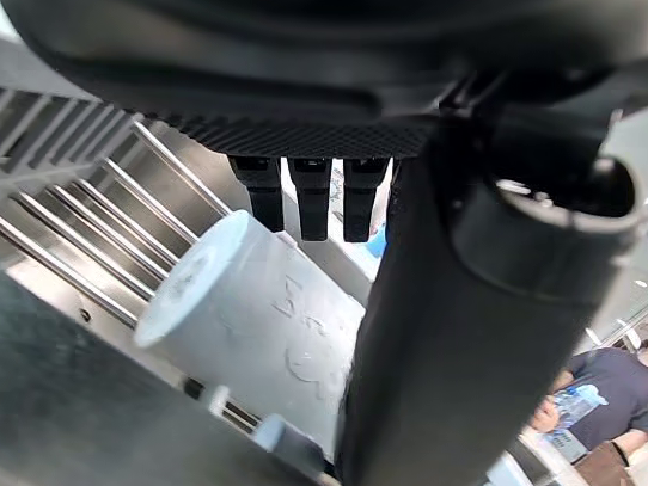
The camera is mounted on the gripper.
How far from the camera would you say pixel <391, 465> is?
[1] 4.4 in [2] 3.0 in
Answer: [2]
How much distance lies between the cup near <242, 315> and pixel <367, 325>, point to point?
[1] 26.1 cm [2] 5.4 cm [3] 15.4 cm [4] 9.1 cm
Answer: [2]
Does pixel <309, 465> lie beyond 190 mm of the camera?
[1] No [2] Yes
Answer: [1]
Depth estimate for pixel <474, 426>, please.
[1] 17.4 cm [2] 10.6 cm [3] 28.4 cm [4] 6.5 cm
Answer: [4]
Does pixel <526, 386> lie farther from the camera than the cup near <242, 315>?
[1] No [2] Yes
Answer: [1]
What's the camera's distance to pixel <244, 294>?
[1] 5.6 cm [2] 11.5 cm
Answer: [2]
